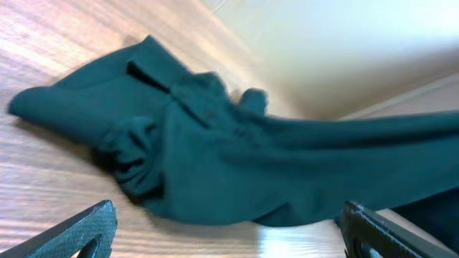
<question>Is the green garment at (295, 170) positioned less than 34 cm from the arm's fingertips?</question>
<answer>yes</answer>
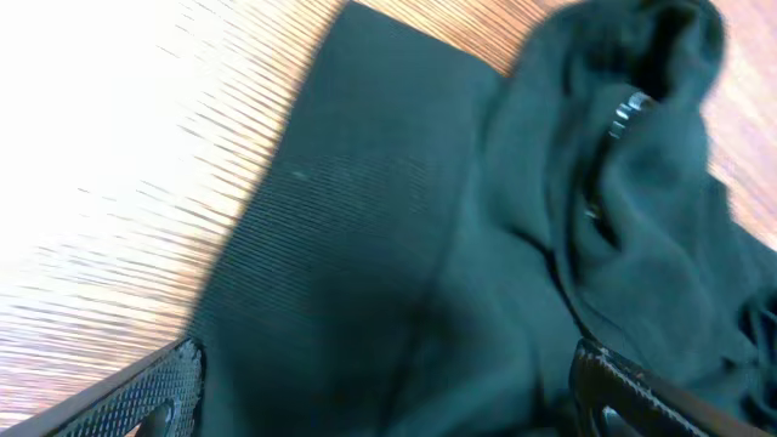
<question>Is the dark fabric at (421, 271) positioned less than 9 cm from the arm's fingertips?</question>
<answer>yes</answer>
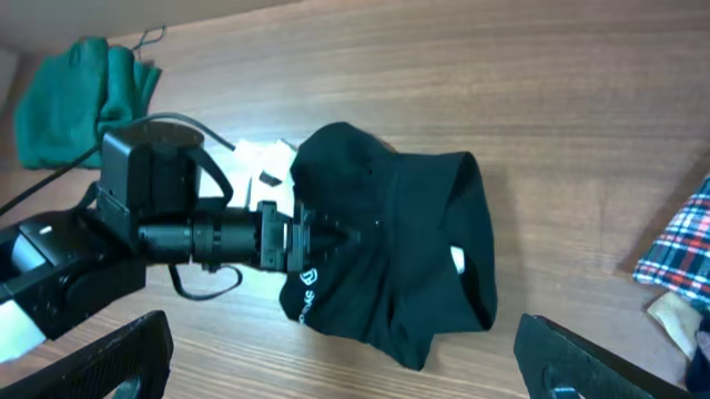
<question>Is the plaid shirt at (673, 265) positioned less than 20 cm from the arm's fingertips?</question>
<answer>no</answer>
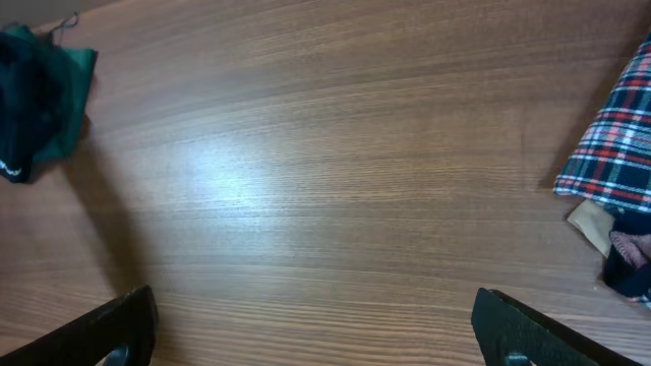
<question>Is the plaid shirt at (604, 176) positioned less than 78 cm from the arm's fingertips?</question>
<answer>yes</answer>
